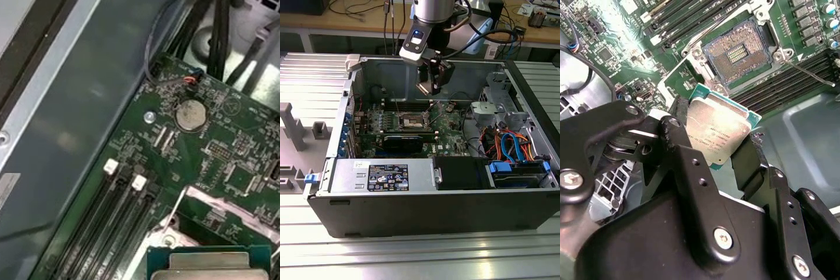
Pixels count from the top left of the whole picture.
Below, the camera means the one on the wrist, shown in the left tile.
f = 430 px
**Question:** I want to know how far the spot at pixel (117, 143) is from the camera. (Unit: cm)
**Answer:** 28.9 cm.

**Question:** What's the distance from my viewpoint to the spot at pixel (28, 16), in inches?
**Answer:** 5.7 in.

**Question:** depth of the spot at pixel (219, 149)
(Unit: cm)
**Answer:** 27.9 cm.

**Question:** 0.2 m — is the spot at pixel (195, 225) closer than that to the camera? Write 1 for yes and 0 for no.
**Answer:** 0

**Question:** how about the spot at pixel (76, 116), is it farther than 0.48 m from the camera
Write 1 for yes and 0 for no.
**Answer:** 0

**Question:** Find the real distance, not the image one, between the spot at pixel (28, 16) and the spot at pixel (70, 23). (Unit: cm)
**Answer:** 1.4 cm.

